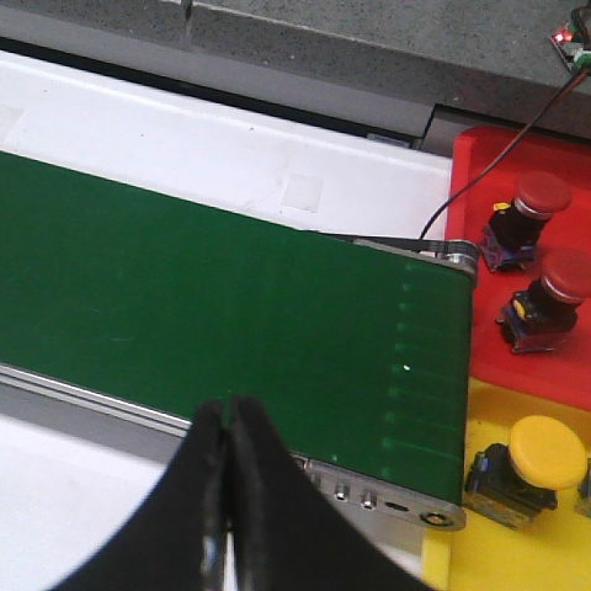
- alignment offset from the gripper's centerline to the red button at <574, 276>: right 0.21 meters; down 0.06 meters
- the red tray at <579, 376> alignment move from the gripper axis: right 0.24 meters; down 0.14 meters
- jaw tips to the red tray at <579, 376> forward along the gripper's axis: 0.27 meters
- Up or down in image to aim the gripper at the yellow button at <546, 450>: down
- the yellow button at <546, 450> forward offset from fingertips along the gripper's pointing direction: 0.16 meters
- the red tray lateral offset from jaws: right 0.24 meters
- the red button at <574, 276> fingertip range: 0.33 meters
